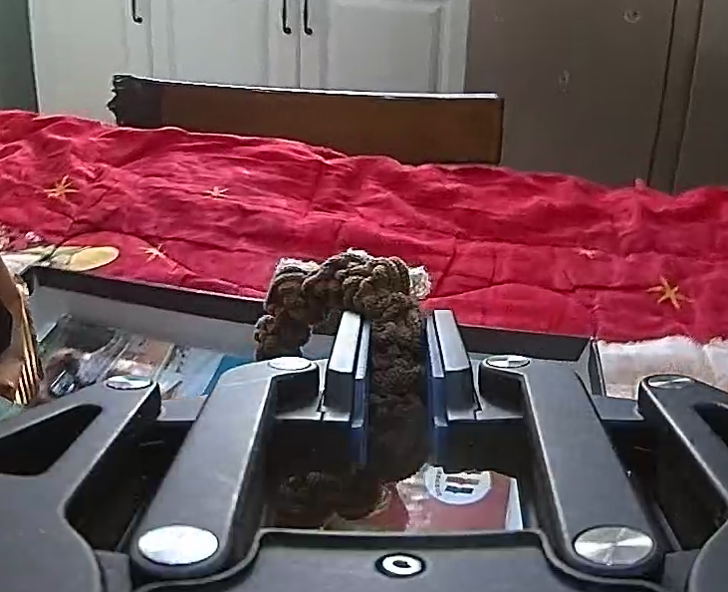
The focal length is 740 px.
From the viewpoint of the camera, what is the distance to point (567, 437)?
0.079 m

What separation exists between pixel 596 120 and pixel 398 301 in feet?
4.367

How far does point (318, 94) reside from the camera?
2.586 ft

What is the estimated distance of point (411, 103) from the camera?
2.518 ft

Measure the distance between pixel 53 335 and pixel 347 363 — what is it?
0.345 m

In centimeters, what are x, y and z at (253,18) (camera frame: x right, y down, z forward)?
(-29.1, -70.5, 180.2)

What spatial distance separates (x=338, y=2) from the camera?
1.727m

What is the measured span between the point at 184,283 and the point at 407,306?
0.347 m

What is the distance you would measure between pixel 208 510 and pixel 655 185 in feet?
4.858

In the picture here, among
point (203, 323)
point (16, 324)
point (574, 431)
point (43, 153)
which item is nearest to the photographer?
point (574, 431)

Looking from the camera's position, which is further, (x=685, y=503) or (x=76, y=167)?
(x=76, y=167)

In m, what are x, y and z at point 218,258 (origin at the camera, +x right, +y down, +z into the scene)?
(-0.099, -0.024, 0.501)

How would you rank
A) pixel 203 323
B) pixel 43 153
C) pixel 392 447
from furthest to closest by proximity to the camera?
1. pixel 43 153
2. pixel 203 323
3. pixel 392 447

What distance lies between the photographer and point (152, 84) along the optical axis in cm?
82.3

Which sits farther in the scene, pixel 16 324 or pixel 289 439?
pixel 16 324

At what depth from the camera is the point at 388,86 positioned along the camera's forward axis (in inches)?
70.66

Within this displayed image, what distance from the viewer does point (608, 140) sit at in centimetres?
136.9

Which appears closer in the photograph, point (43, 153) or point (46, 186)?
point (46, 186)

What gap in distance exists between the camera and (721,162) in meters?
1.329

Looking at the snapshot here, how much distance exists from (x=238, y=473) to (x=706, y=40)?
55.43 inches

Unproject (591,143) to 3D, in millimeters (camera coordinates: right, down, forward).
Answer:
(444, -290, 1382)

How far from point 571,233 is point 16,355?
434 mm

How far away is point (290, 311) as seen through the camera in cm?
15.3
